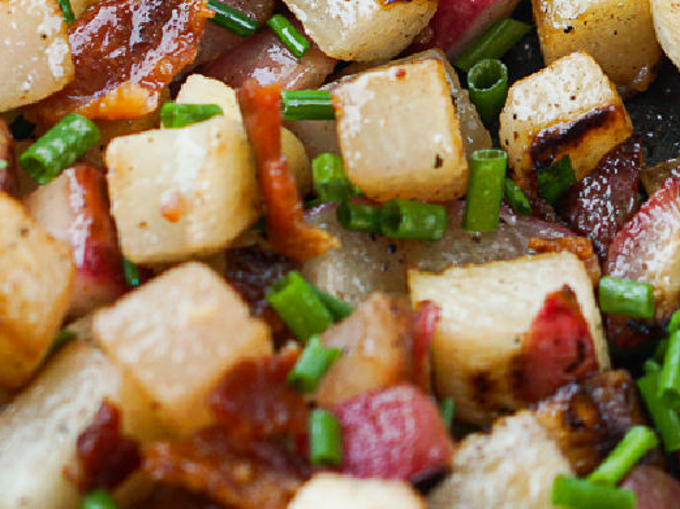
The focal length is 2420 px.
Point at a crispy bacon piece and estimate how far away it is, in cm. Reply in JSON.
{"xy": [278, 176], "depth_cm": 25.5}
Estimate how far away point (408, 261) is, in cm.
26.7
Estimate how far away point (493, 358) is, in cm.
25.1
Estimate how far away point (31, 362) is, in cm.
24.7
